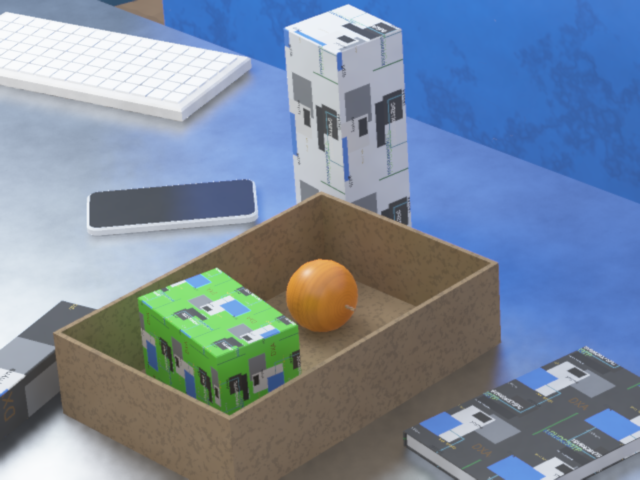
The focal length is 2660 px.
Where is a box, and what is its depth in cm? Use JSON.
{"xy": [349, 111], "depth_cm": 224.2}
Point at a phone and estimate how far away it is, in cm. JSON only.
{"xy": [171, 207], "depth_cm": 239.9}
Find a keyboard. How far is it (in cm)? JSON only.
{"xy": [112, 67], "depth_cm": 264.9}
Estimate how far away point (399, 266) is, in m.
2.22
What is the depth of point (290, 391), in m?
2.00
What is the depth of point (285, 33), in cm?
226.2
